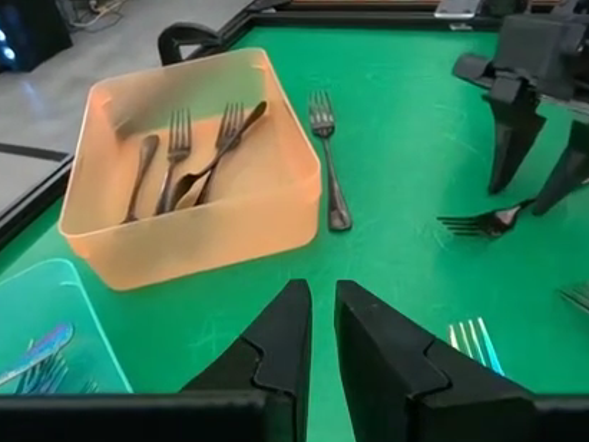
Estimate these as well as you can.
From the camera's viewpoint, the farther of the spot at x=496, y=261 and the spot at x=145, y=13 is the spot at x=145, y=13.
The camera's distance to the spot at x=444, y=167 comes out to 41.4 cm.
The spot at x=93, y=63 appears at a camera distance of 289.3 cm.
The spot at x=258, y=381 is at a depth of 6.1 cm.
Of the spot at x=89, y=160 and the spot at x=129, y=50, the camera is farther from the spot at x=129, y=50.
